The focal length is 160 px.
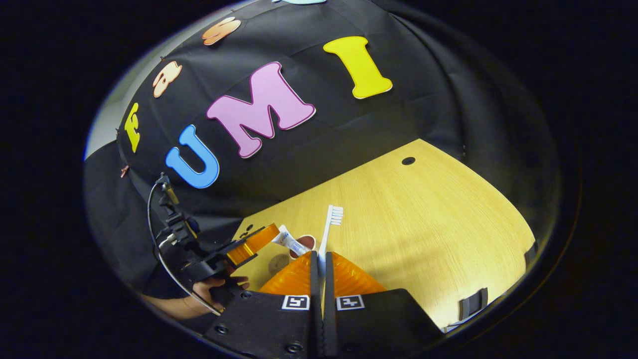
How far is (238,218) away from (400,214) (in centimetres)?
91.2

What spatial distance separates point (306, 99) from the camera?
1.628 feet

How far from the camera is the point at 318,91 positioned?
0.479m

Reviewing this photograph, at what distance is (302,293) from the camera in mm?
75

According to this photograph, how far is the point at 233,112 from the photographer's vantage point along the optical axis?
0.495 meters

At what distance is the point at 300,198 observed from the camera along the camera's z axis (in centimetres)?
76.6

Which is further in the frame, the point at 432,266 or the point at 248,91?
the point at 248,91

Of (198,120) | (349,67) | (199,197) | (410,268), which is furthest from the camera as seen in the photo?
(199,197)

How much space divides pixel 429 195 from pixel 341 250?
0.942 ft

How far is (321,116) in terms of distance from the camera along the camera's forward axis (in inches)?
21.26

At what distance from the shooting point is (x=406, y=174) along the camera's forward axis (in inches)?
18.70

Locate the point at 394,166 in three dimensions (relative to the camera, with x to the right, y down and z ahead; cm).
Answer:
(28.1, -7.3, 55.1)

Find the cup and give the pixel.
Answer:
(305, 244)

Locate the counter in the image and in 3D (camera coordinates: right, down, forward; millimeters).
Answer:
(423,239), at (222, 134, 271)

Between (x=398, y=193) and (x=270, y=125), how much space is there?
51.8 centimetres

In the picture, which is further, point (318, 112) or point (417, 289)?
point (318, 112)

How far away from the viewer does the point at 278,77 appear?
431 mm

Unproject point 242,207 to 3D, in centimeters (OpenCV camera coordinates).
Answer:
(-43.7, 15.3, 83.7)

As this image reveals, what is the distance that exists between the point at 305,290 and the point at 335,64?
64.0 cm
